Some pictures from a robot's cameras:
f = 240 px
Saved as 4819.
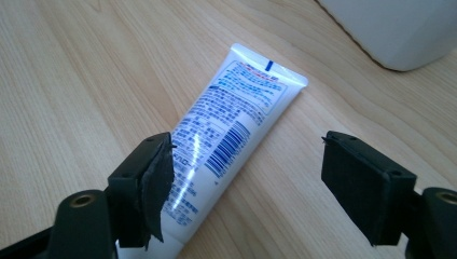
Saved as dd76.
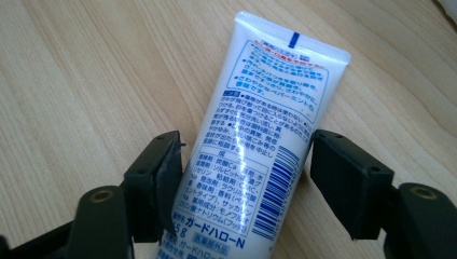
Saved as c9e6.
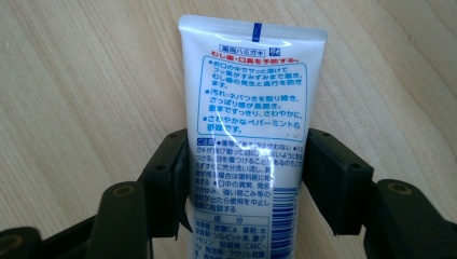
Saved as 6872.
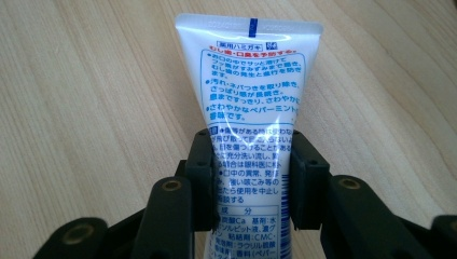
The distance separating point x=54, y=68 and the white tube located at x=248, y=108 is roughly 116 millimetres.
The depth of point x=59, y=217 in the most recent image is 117 millimetres.
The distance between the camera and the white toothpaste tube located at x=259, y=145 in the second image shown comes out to 87 millimetres.
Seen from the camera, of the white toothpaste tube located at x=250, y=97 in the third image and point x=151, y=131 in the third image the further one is point x=151, y=131 in the third image.
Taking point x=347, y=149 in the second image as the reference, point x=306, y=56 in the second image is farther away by 37 millimetres.
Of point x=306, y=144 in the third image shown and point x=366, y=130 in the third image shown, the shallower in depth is point x=306, y=144 in the third image shown.
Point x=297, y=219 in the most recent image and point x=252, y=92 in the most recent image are 45 millimetres apart.
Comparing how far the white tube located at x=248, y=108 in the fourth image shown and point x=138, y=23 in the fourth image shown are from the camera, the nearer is the white tube located at x=248, y=108 in the fourth image shown.
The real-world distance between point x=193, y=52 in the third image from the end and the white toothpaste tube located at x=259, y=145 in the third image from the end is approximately 69 millimetres.
